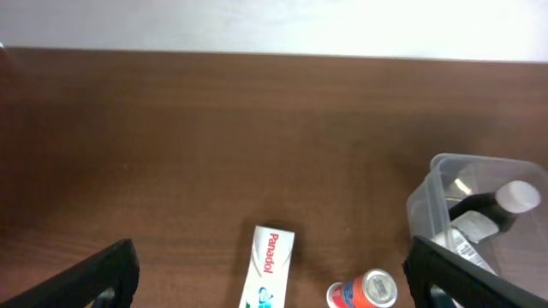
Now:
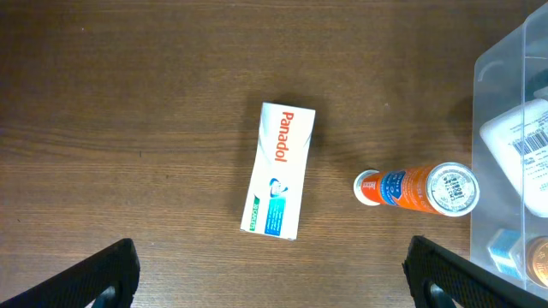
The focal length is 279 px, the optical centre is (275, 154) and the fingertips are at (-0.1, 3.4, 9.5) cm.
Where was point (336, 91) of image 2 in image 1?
[310, 218]
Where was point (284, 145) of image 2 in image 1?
[271, 260]
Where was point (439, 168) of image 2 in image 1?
[370, 272]
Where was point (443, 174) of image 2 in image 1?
[373, 277]
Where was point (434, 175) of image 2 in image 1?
[367, 278]
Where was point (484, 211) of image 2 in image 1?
out of view
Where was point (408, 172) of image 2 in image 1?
[356, 278]
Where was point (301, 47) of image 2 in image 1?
[284, 186]
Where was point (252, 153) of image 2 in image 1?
[245, 266]
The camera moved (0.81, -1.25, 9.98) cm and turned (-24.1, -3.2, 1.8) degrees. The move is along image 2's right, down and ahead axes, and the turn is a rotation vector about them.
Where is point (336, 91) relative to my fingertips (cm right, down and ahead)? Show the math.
Same point in image 1: (310, 218)
Lens distortion: small
Without the rotation = (310, 218) rotated by (24.1, 3.2, -1.8) degrees = (326, 97)
Parallax in x = 326 - 336 = -10 px
Pixels from centre = 326 - 275 = 51 px
Depth = (focal length * move right - pixels from centre * move ahead) / parallax = (279 * 0.81 - 51 * 9.98) / (-10) = (225.99 - 508.98) / (-10) = -282.99 / (-10) = 28.3 cm
Right of the camera ≈ 6.3 cm
Down from the camera ≈ -6.5 cm
Offset = (right, down, depth) - fingertips = (6.3, -6.5, 28.3) - (-0.1, 3.4, 9.5) = (6.4, -9.9, 18.8) cm
Would the fingertips close on that exact spot? no
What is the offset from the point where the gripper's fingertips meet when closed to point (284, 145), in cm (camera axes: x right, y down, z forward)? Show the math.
Same point in image 1: (271, 260)
Lens distortion: small
Without the rotation = (271, 260) rotated by (24.1, 3.2, -1.8) degrees = (288, 138)
Parallax in y = 138 - 145 = -7 px, too small to triangulate
Depth ≈ 25.6 cm
Right of the camera = (x - centre x) * depth / focal length = (284 - 275) * 25.6 / 279 = 0.8 cm
Down from the camera = (y - centre y) * depth / focal length = (145 - 154) * 25.6 / 279 = -0.8 cm
Offset = (right, down, depth) - fingertips = (0.8, -0.8, 25.6) - (-0.1, 3.4, 9.5) = (0.9, -4.2, 16.1) cm
Would the fingertips close on that exact spot? no
